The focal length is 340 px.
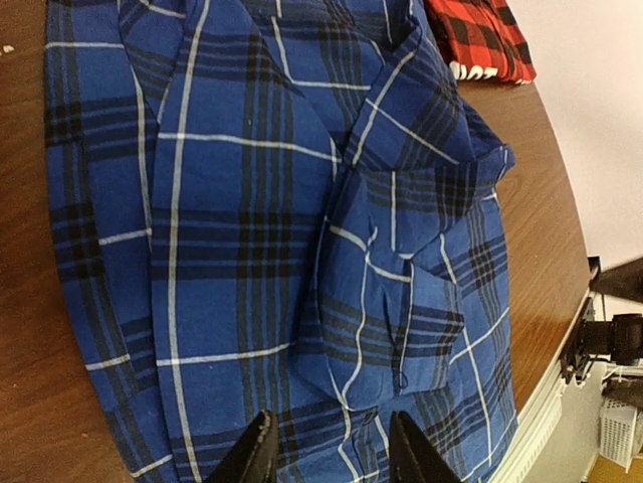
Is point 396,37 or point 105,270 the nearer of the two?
point 105,270

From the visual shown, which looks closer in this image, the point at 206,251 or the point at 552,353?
the point at 206,251

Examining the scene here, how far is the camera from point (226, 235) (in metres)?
0.179

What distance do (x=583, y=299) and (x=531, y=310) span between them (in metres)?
0.264

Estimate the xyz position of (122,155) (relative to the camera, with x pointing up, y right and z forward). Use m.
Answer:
(0.053, -0.115, 0.158)

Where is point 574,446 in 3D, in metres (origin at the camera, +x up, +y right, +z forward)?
(-0.402, 0.506, 0.495)

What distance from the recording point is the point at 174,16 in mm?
175

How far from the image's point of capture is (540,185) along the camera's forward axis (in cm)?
44.6

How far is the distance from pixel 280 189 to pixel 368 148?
0.307 feet

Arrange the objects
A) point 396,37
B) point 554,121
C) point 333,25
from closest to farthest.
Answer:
1. point 333,25
2. point 396,37
3. point 554,121

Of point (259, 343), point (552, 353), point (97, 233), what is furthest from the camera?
point (552, 353)

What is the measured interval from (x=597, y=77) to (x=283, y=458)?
751mm

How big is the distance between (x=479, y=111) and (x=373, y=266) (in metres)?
0.276

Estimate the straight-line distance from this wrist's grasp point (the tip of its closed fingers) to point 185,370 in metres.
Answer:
0.107

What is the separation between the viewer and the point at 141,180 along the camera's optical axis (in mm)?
163

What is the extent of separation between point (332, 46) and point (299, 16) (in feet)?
0.122

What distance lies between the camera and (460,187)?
275 mm

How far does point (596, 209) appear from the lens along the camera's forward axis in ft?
1.772

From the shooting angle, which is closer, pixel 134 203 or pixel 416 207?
pixel 134 203

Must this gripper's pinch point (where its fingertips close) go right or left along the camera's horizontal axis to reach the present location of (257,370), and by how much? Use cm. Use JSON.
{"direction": "left", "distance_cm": 4.3}

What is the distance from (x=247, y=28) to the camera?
19.3cm

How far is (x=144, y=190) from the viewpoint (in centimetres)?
16.4

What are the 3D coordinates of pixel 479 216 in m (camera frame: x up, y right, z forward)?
(0.034, 0.148, 0.311)

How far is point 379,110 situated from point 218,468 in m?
0.276

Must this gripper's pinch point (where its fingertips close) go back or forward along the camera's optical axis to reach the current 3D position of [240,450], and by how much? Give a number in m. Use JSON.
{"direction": "back", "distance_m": 0.024}

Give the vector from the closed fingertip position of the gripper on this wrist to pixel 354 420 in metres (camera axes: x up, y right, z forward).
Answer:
(-0.061, 0.015, 0.117)

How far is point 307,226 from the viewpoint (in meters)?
0.208
